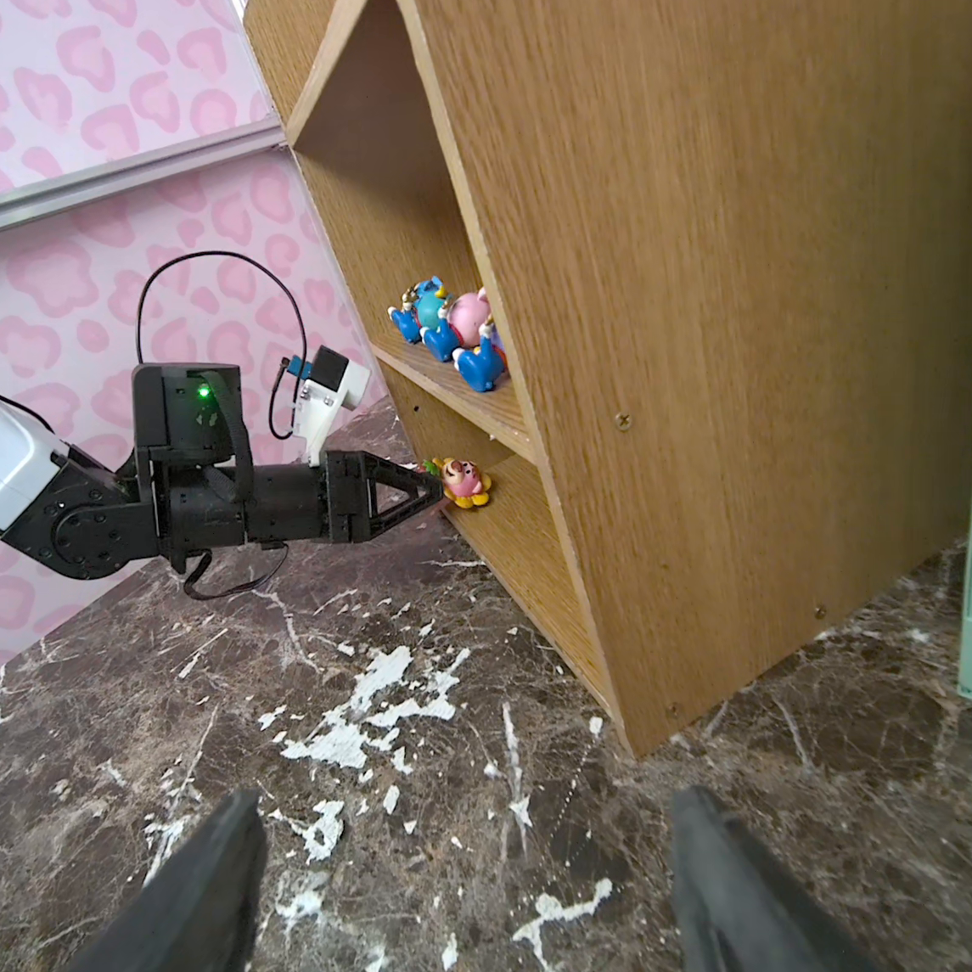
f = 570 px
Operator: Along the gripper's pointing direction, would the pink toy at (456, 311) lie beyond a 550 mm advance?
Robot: No
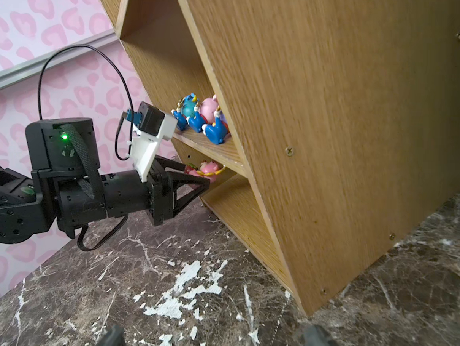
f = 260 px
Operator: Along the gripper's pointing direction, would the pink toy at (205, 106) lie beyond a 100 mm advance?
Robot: Yes
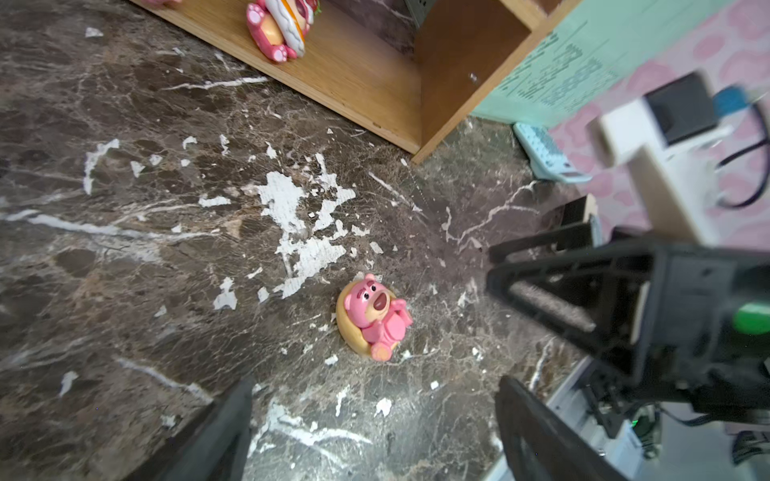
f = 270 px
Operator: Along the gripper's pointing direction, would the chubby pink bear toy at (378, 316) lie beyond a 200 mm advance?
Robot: No
